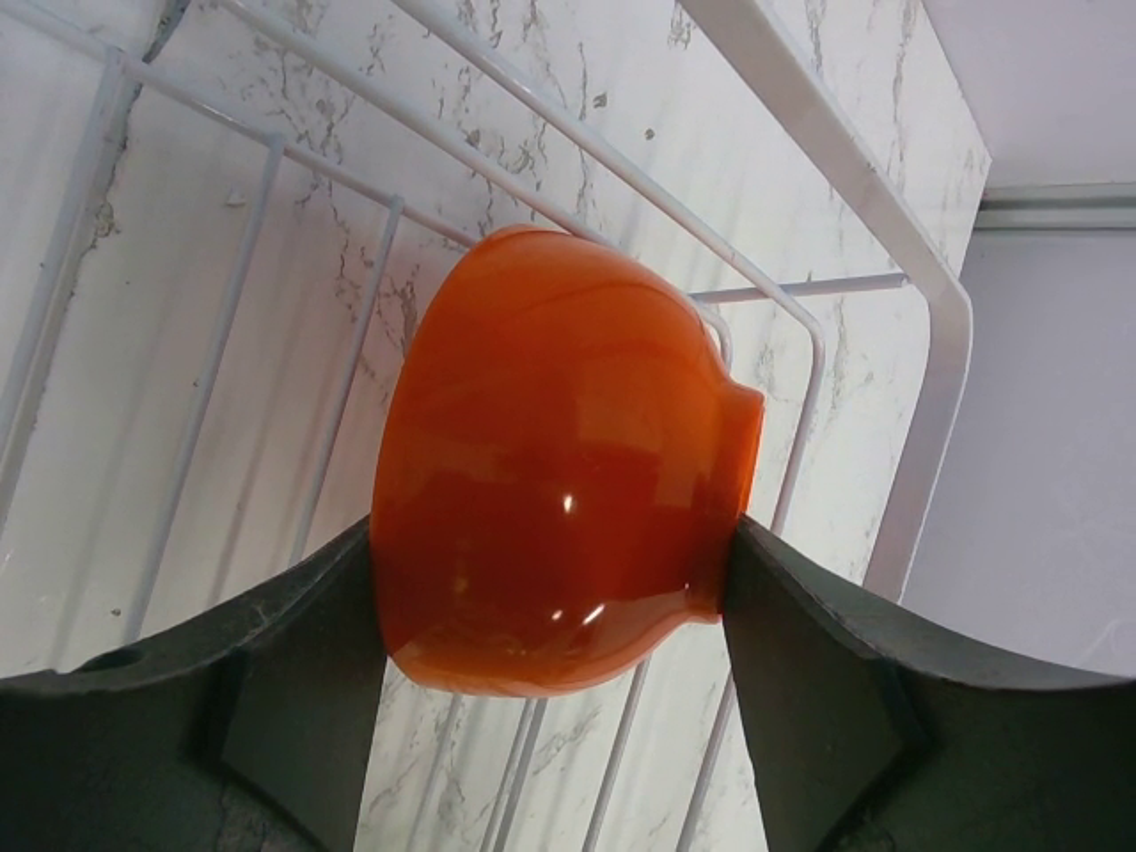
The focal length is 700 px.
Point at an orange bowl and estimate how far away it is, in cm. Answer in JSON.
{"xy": [570, 451], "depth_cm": 11.6}
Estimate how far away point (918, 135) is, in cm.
41.2
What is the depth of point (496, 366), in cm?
11.7
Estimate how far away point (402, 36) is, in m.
0.18
